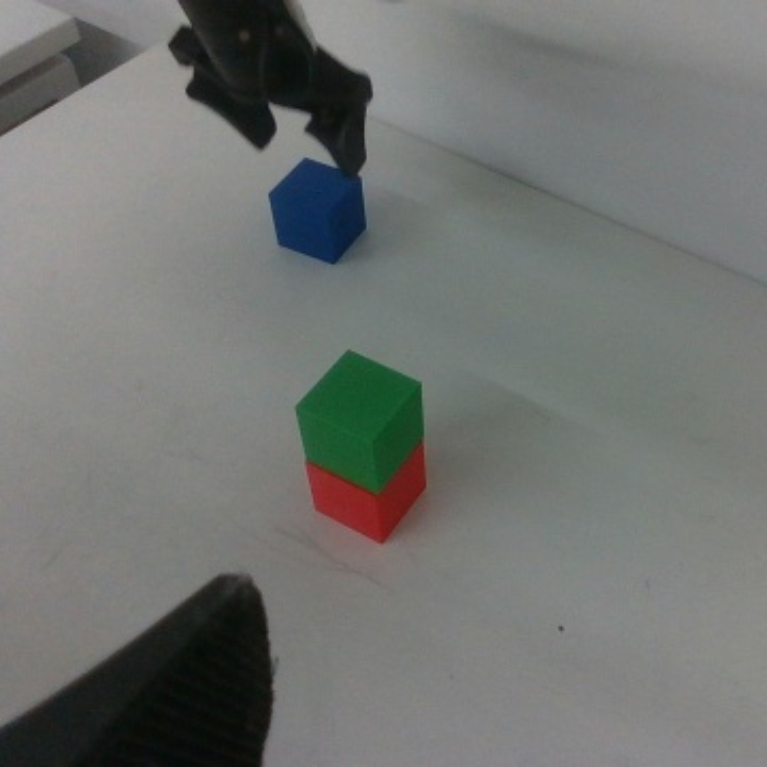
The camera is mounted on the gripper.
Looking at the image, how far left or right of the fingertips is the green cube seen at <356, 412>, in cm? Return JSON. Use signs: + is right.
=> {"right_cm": -9.2}
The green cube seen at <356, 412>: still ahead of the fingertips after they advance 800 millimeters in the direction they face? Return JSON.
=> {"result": false}
